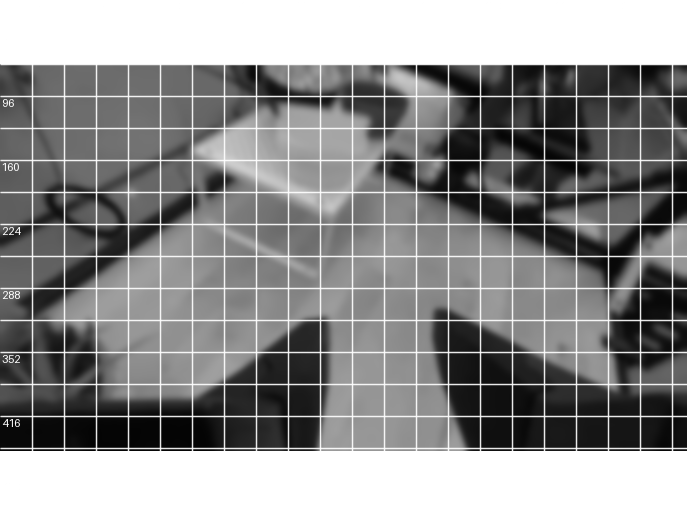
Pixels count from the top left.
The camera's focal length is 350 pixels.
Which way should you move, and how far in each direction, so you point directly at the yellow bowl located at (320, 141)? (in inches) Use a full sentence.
The sideways and vertical offset from the gripper's axis to the yellow bowl located at (320, 141) is 1.7 inches left and 1.9 inches up.

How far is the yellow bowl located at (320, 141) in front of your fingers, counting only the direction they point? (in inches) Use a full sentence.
Counting only the direction the gripper points, the yellow bowl located at (320, 141) is ahead of the jaw tips by 13.3 inches.

